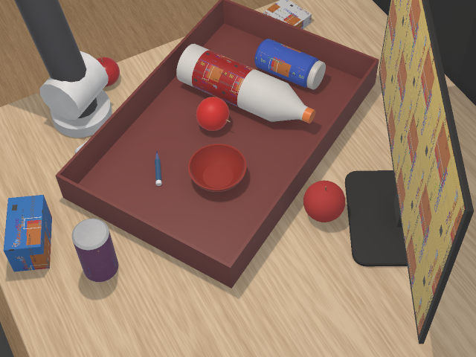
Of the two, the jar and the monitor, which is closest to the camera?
That's the monitor.
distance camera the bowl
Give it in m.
Around 1.62 metres.
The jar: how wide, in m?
Looks like 0.07 metres.
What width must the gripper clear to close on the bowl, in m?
My estimate is 0.12 metres.
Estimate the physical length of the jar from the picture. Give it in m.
Roughly 0.16 metres at its longest.
